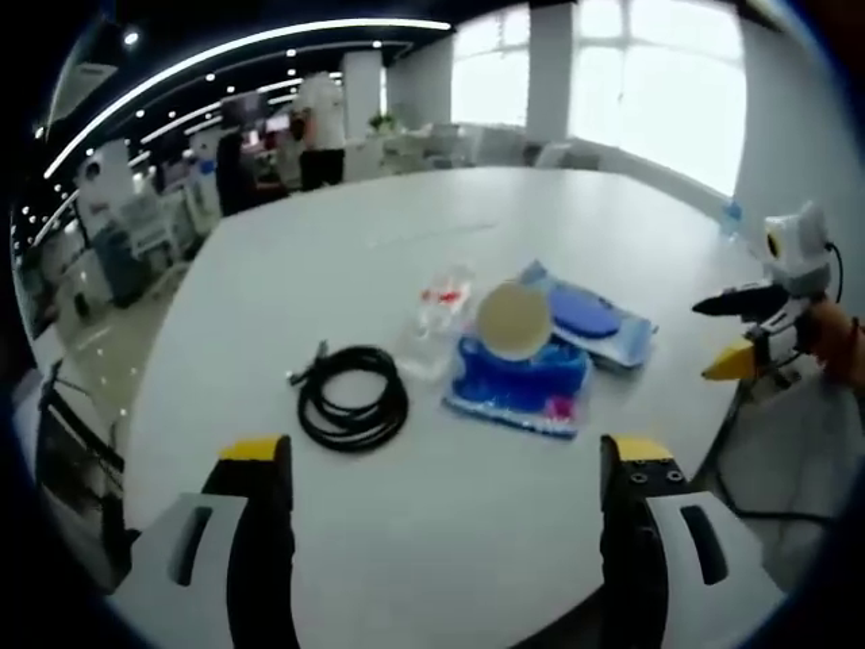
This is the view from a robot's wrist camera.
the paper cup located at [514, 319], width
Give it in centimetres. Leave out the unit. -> 7.1
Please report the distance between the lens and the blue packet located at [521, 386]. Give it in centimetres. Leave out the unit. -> 25.8
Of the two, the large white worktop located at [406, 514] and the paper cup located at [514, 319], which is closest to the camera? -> large white worktop
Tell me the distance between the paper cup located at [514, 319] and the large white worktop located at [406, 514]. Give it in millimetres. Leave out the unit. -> 195
